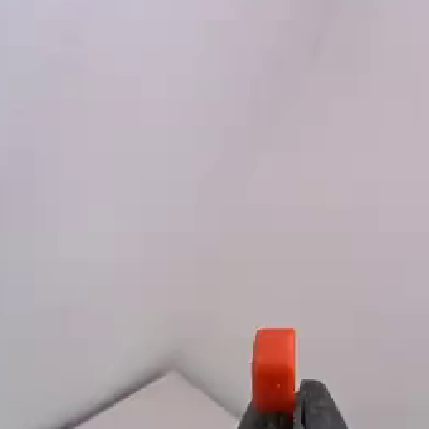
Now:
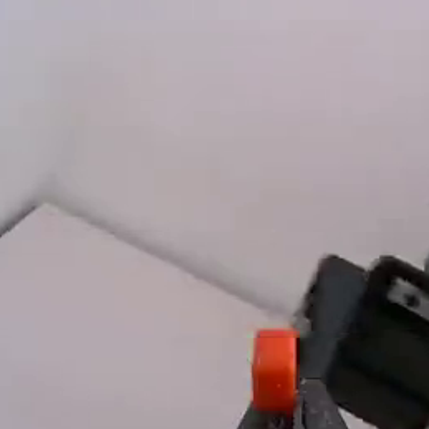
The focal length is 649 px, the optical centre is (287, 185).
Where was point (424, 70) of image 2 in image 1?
out of view
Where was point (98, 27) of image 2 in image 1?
[243, 202]
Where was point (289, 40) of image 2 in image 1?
out of view
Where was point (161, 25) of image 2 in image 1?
[302, 204]
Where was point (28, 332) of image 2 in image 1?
out of view
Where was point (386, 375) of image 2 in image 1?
out of view
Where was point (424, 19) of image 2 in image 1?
out of view
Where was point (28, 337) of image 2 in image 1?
out of view
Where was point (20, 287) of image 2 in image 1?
out of view
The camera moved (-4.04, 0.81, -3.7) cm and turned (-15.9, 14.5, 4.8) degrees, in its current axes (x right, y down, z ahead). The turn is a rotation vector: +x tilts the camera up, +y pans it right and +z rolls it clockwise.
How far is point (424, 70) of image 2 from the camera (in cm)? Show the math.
Same point in image 1: out of view, so can't triangulate
Depth ≈ 88.3 cm
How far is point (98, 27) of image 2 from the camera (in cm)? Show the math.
Same point in image 1: (243, 202)
Lens distortion: small
Corrected for the turn = (243, 202) rotated by (15.9, -14.5, -4.8) degrees = (60, 25)
Disparity in x = 60 − 98 = -38 px
Pixels from centre = 60 − 287 = -227 px
Depth = (focal length × move right − pixels from centre × move ahead) / disparity = (649 × (-4.04) − (-227) × (-3.7)) / (-38) = (-2621.96 − 839.9) / (-38) = -3461.86 / (-38) = 91.1 cm
